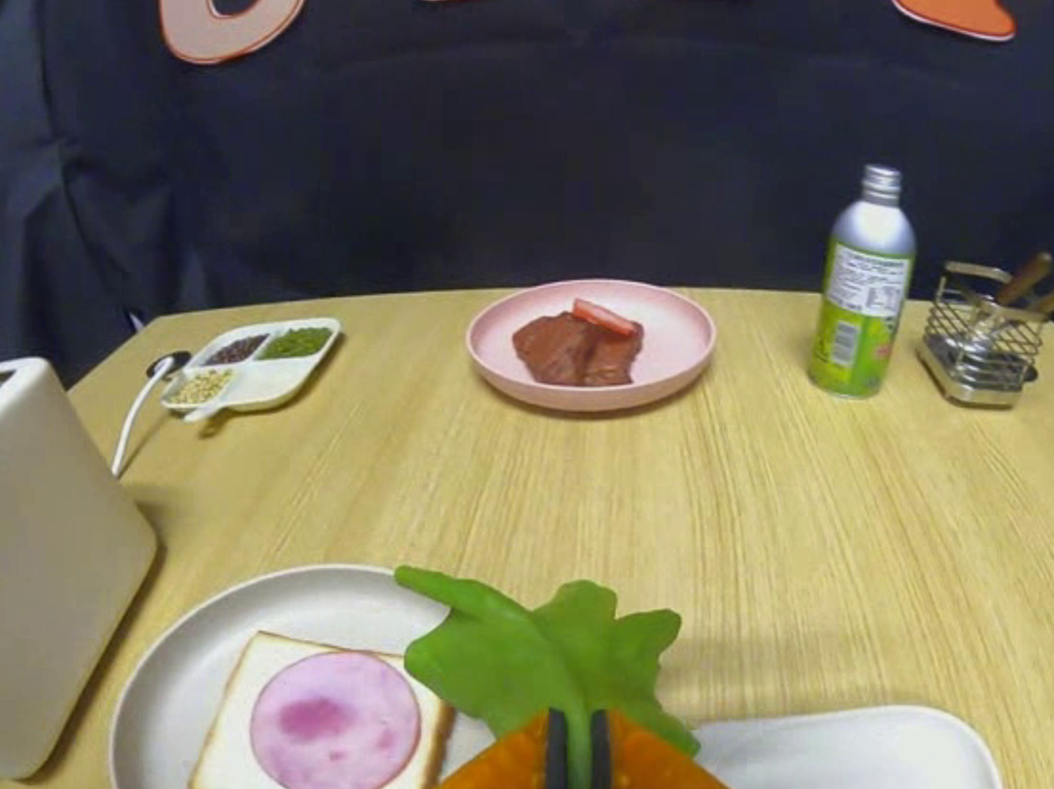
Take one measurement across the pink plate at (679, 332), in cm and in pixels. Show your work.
Actual size ~ 21.3 cm
Edge pixels: (467, 344), (713, 344)
Apparent size = 713 - 467 = 246 px
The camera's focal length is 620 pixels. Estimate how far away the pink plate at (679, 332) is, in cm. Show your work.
Depth = focal length * actual size / apparent size = 620 * 21.3 / 246 = 53.7 cm
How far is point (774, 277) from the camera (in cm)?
71.1
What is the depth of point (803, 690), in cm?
26.6
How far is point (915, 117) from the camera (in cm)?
52.4
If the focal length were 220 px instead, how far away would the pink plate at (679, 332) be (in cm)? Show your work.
Depth = focal length * actual size / apparent size = 220 * 21.3 / 246 = 19.0 cm
